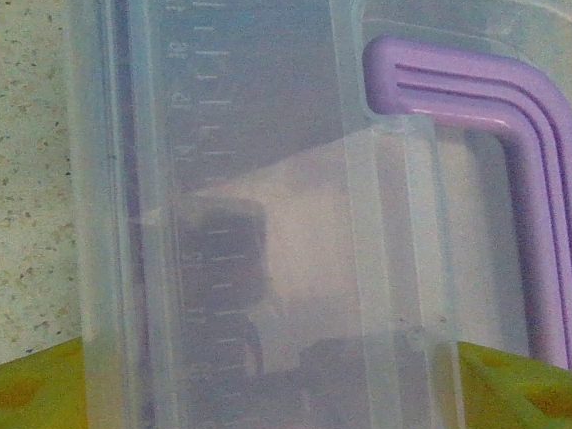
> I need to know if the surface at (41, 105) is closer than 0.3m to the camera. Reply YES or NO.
YES
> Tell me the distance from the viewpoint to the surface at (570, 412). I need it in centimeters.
6.8cm
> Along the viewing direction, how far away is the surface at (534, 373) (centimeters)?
7.3cm
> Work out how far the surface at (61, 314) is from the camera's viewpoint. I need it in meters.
0.169m
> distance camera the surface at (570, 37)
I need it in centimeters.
32.2cm
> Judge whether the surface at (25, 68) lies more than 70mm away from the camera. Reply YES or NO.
YES
